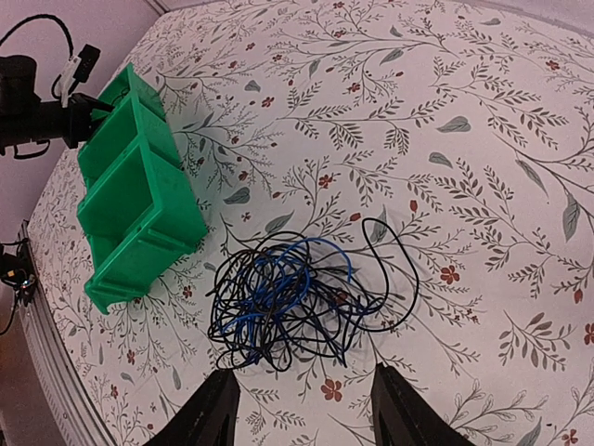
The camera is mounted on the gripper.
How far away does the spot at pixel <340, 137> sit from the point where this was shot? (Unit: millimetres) Its depth is about 299 mm.
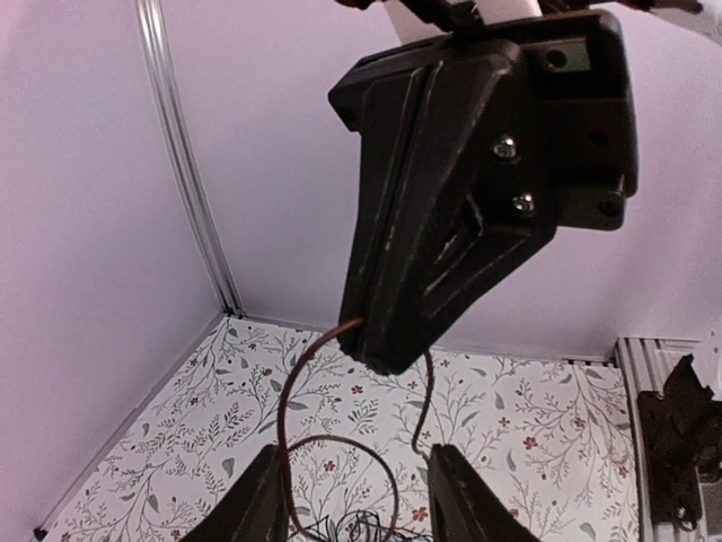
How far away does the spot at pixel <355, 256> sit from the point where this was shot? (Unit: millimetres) Its depth is about 97 mm.
